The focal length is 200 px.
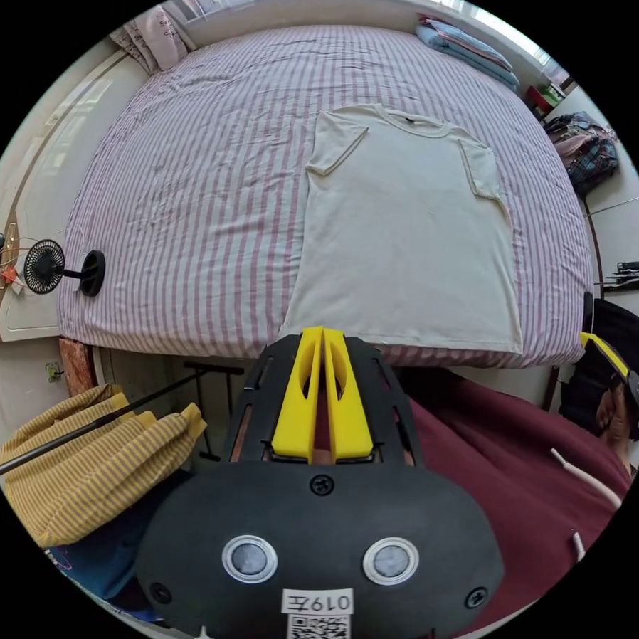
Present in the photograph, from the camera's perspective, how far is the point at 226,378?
1280mm

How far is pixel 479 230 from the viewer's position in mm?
451

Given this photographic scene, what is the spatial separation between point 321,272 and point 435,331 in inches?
12.90

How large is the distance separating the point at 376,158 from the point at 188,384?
1743mm

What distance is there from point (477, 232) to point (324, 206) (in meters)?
0.46

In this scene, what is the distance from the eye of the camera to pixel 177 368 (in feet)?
4.13

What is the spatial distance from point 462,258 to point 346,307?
35.7 cm

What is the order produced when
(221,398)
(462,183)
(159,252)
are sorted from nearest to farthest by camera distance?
(462,183)
(159,252)
(221,398)

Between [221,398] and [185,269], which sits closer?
[185,269]

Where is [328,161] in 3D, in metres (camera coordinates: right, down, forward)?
(0.028, -0.455, 0.474)

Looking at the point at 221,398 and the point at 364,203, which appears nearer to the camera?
the point at 364,203

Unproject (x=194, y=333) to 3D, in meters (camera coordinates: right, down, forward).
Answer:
(-0.371, 0.037, 0.525)

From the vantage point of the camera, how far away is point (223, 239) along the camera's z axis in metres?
0.52

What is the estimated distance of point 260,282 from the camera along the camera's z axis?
0.51m

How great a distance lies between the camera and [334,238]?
0.49 m

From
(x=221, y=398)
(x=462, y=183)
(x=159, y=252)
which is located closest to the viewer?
(x=462, y=183)

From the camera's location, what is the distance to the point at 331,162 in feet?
1.55

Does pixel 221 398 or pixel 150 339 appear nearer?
pixel 150 339

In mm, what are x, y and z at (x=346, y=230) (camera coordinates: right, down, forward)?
(69, -230, 487)

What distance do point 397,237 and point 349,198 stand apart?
0.17 m

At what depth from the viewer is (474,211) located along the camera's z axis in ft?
1.47

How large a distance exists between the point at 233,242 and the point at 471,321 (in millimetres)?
695

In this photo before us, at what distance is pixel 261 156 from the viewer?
0.50 metres
